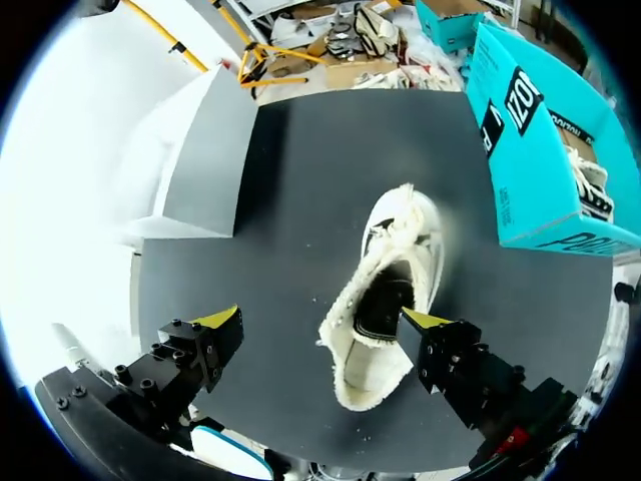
Give me the depth of the spot at column 438, row 245.
roughly 19.5cm

Is the spot at column 478, row 105 less than 9.3cm away from where the picture was taken? Reply YES or NO.
NO

Depth reading at the spot at column 401, row 260?
roughly 17.7cm

